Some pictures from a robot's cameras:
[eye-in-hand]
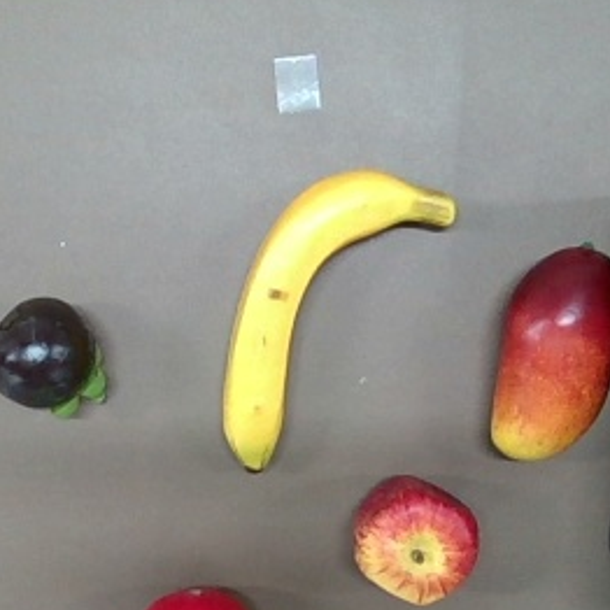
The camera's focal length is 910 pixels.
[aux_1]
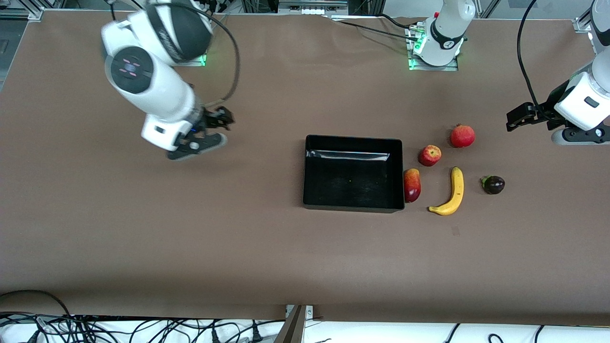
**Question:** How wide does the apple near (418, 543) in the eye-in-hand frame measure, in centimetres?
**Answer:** Approximately 7.0 cm

